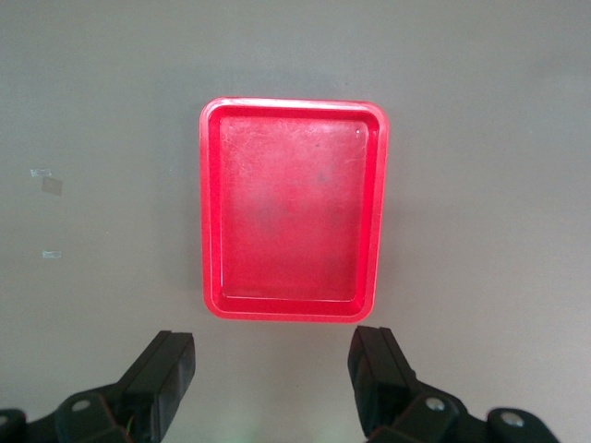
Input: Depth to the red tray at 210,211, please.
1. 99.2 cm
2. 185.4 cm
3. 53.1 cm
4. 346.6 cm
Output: 3
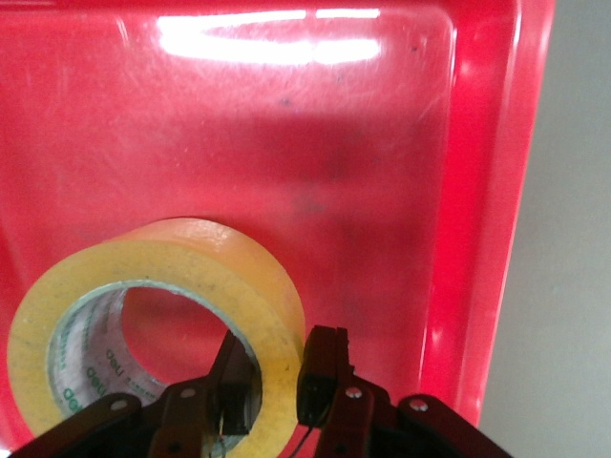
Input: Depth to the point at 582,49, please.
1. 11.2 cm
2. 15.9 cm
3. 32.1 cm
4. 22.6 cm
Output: 2
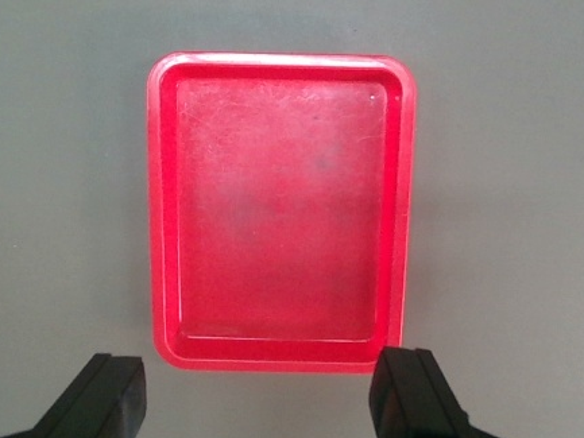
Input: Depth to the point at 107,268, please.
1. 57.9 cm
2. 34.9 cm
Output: 1
